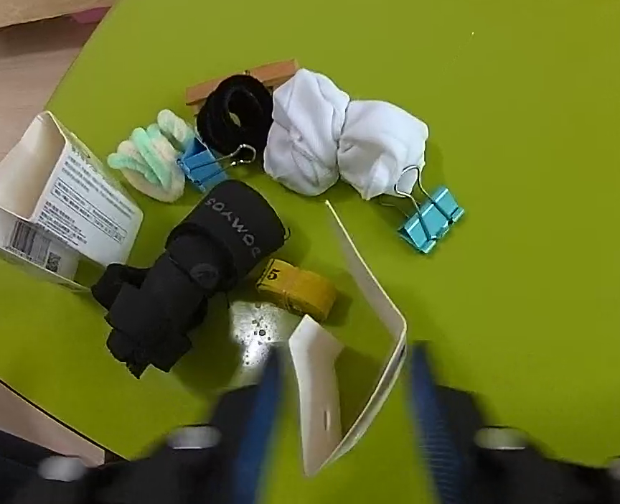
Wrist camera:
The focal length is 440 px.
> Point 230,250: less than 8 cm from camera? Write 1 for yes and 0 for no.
0
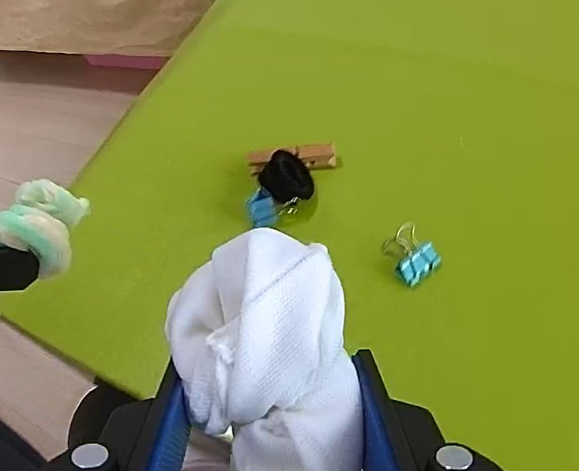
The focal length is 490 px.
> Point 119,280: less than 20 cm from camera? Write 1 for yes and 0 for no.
0
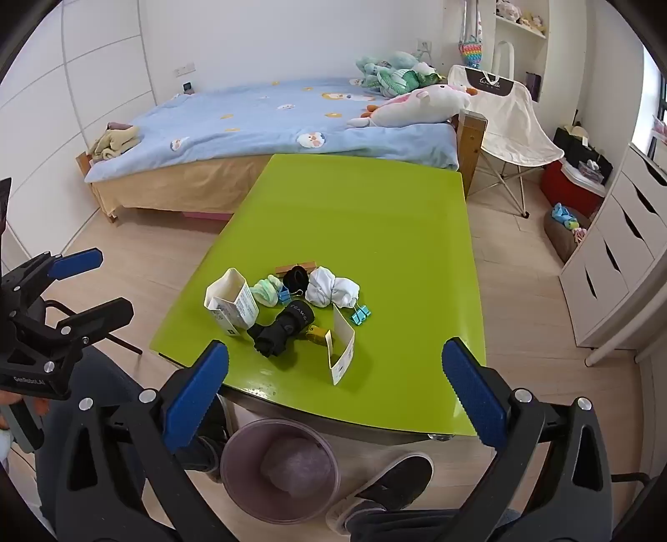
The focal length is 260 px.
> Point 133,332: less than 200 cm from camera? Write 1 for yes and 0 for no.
1
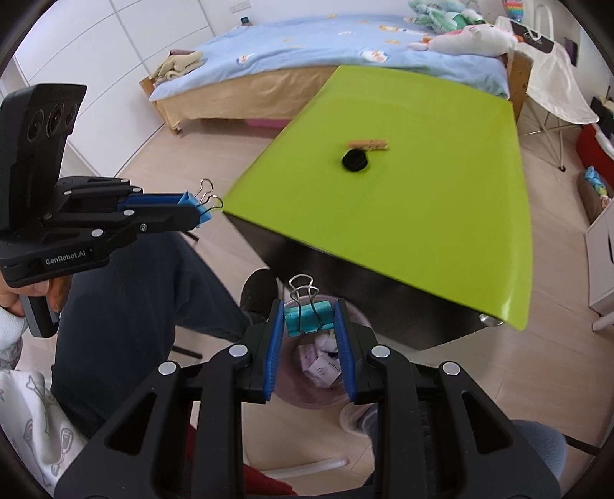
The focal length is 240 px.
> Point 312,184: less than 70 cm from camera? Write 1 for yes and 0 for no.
1
